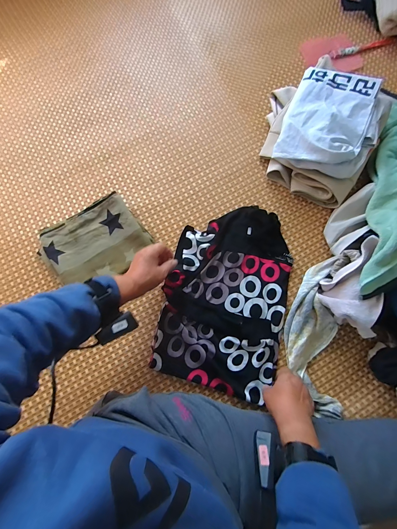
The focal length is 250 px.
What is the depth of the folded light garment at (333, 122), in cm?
58.9
